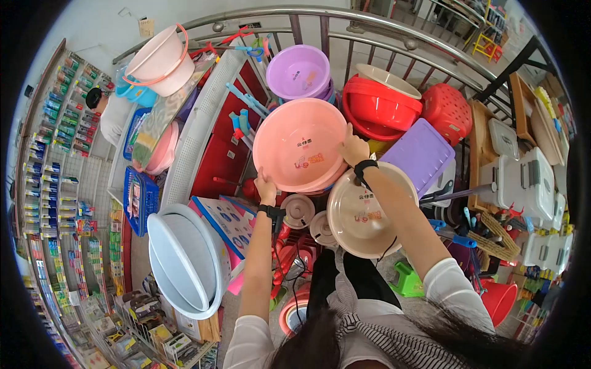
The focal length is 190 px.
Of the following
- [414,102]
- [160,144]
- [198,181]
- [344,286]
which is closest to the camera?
[344,286]

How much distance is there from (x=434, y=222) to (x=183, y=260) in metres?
0.777

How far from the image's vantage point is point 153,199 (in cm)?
63.7

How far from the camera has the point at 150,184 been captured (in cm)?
60.8

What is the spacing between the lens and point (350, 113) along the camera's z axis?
82.6 cm

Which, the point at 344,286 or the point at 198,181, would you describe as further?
the point at 198,181

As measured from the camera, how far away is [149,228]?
0.486m

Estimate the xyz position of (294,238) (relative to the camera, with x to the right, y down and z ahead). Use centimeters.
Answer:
(0.7, 40.4, 131.4)

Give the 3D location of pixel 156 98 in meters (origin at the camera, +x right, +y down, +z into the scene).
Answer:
(-0.782, -0.480, 0.786)

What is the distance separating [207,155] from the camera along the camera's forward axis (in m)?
0.927

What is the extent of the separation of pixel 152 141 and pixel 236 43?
2.171ft

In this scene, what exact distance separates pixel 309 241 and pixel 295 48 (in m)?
1.219

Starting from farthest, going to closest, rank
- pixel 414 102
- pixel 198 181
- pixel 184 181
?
1. pixel 198 181
2. pixel 184 181
3. pixel 414 102

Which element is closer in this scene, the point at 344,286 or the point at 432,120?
the point at 344,286

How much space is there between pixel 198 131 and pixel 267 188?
0.531 meters

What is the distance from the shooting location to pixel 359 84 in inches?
29.24

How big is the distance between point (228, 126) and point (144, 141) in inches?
19.44

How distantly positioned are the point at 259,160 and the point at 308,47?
61.3cm

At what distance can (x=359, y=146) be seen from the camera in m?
0.469

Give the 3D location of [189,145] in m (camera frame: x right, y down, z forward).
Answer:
(-0.495, -0.174, 0.789)

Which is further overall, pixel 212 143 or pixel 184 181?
pixel 212 143

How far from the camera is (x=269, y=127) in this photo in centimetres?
67.3

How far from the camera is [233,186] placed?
1270mm
